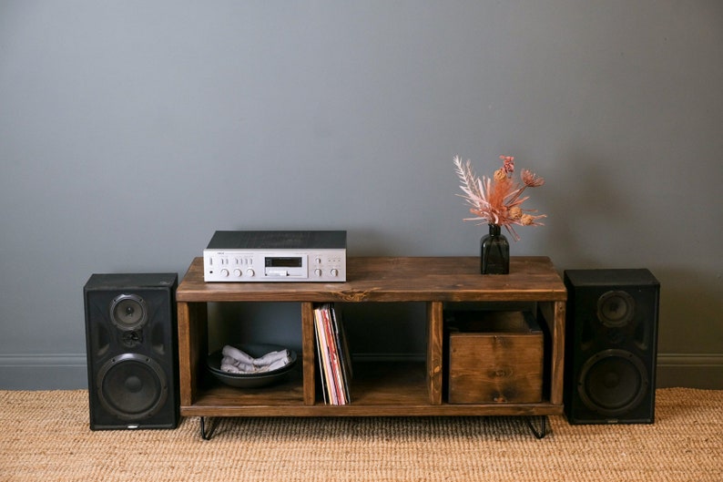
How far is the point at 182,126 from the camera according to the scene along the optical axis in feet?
9.50

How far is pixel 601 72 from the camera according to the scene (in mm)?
2857

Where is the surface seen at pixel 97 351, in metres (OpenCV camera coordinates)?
(-0.76, 0.32, 2.72)

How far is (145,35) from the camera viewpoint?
9.31 feet

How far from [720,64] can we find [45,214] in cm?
212

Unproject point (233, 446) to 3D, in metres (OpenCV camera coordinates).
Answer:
(-0.36, 0.58, 2.69)

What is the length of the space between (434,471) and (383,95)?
111cm

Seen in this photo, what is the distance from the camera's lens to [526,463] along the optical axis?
8.50 feet

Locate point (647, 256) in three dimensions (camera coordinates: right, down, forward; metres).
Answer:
(0.90, 0.05, 2.99)

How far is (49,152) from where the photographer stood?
9.59 ft

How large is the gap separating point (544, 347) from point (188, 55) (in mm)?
1362

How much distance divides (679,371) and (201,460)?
155 cm

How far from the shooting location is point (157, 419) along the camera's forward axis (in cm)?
278

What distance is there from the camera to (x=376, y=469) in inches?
101

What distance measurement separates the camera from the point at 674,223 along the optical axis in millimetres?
2965

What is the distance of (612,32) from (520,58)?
28cm

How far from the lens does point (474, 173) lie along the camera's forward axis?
2908 millimetres

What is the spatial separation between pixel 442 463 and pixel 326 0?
1.37 m
